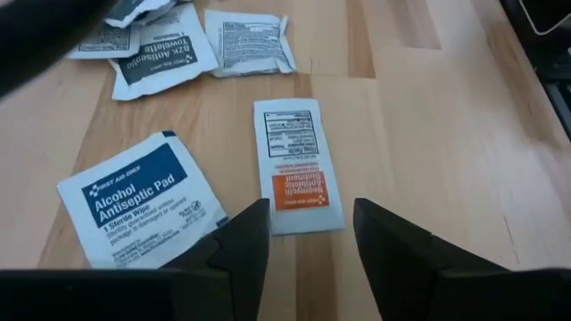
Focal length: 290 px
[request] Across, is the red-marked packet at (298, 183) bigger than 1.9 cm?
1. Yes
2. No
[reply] 1
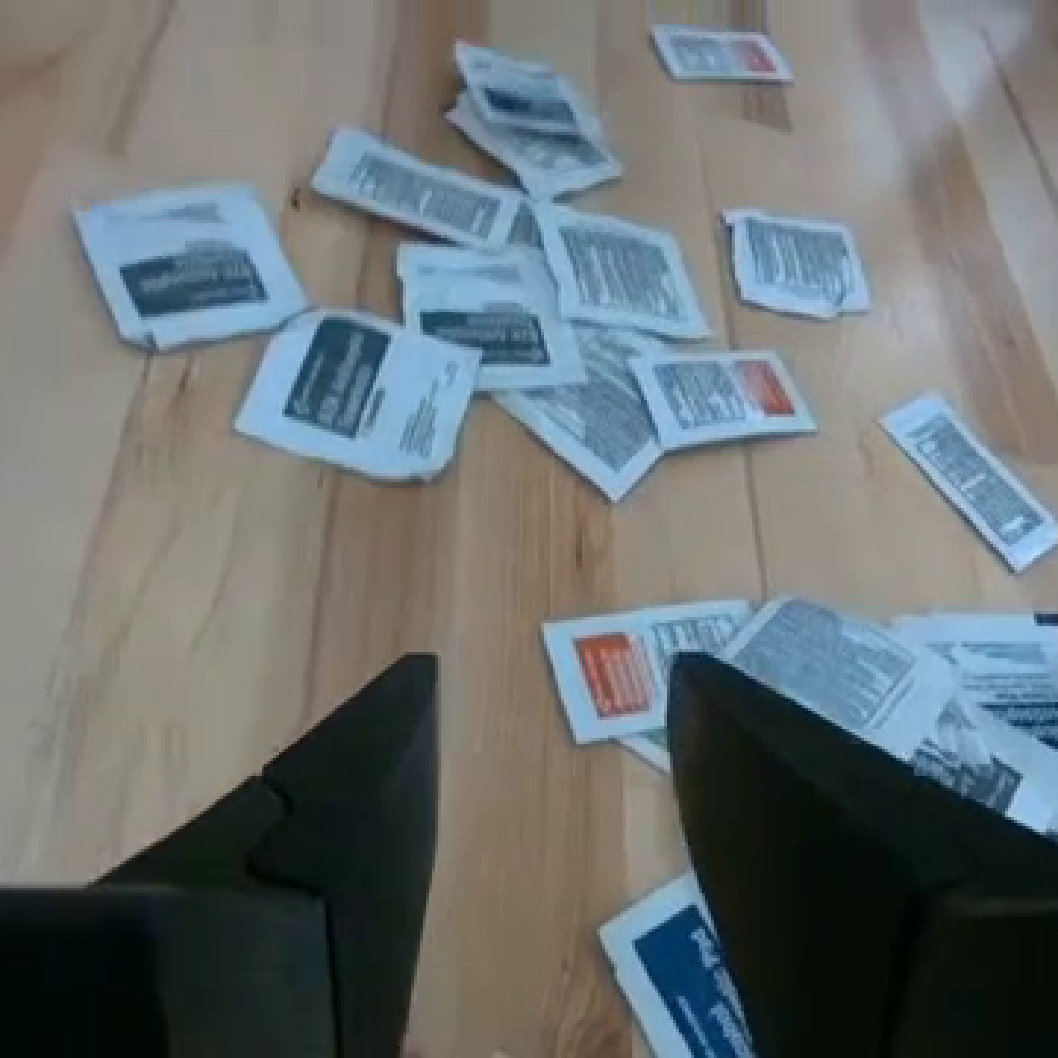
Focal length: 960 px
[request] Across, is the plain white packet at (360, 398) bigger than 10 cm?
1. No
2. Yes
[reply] 1
